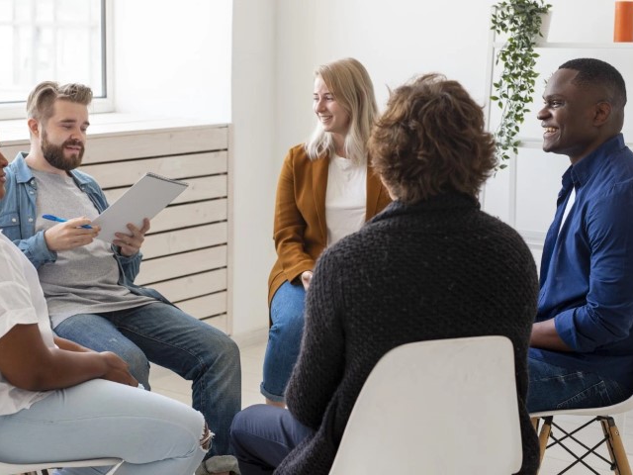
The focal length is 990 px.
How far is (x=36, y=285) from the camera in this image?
209 centimetres

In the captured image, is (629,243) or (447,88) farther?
(629,243)

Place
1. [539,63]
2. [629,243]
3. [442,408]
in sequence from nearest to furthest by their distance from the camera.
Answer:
[442,408] < [629,243] < [539,63]

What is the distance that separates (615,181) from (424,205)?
87 centimetres

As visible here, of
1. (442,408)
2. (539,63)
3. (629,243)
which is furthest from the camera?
(539,63)

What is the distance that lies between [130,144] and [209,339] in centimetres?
122

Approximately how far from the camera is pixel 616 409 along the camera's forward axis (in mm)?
2403

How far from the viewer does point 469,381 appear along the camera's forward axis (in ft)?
5.46

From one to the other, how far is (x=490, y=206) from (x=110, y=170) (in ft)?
4.93

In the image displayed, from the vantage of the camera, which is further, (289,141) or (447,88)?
(289,141)

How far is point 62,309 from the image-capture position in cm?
263

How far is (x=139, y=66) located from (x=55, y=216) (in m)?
1.80

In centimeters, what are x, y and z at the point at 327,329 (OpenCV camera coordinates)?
(2, 15, 165)

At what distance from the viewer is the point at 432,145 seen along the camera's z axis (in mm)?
1694

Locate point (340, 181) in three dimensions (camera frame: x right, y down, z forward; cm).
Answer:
(8, -17, 310)

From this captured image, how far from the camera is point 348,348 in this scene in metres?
1.66

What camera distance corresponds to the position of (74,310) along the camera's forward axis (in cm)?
263

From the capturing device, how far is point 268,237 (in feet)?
14.7

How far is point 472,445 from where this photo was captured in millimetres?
1707

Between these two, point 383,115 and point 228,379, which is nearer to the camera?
point 383,115

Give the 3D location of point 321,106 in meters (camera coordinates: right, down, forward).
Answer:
(0.02, -0.40, 3.06)

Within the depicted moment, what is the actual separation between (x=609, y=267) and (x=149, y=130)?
2.02 m

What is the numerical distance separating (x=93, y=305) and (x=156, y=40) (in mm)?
1932
